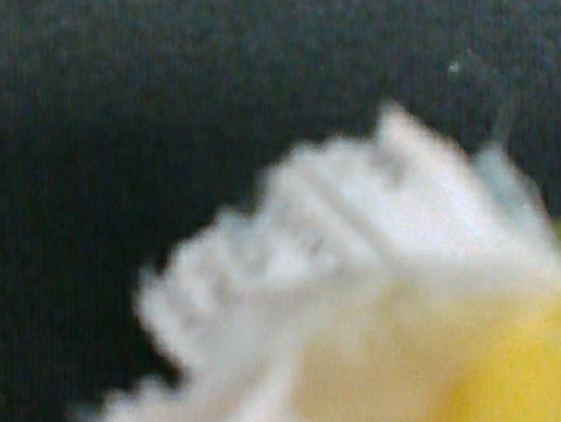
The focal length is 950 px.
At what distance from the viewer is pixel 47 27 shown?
0.080m

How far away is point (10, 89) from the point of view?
8.0 centimetres

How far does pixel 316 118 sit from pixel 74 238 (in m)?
0.023

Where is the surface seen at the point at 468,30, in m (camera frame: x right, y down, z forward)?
(0.016, -0.015, 0.082)

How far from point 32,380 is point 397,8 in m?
0.045

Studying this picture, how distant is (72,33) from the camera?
0.080 m

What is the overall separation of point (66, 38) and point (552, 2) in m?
0.041

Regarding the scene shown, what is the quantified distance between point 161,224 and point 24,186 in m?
0.012

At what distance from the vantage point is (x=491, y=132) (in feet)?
0.270

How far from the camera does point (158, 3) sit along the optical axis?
0.081 metres

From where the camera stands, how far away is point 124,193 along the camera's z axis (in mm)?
81

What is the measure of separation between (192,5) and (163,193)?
1.6cm

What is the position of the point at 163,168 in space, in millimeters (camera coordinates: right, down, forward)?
(-10, -4, 81)

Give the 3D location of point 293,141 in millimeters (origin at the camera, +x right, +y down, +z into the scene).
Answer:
(1, -6, 81)

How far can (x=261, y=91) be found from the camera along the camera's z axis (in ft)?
0.266

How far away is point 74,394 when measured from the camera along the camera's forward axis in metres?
0.081

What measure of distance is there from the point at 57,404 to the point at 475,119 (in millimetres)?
43

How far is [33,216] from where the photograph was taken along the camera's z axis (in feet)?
0.264
